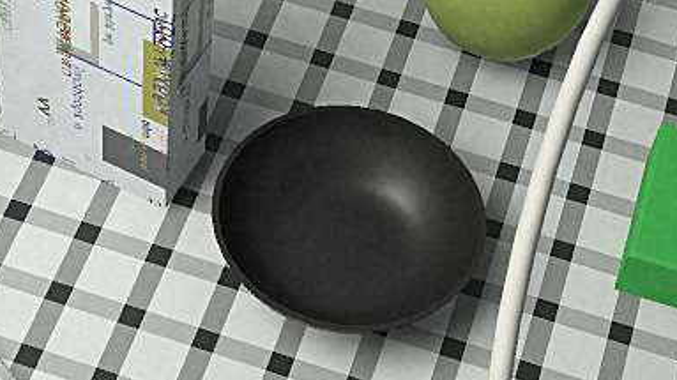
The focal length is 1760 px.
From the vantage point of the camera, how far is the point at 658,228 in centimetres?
79.4

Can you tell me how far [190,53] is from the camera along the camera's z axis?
74.6cm

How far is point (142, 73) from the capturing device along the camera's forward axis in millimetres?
740

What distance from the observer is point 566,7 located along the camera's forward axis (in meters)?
0.84

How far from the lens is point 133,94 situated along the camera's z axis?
29.70 inches

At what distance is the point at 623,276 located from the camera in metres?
0.80

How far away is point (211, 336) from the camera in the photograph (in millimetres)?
774

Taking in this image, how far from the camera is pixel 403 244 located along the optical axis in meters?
0.81
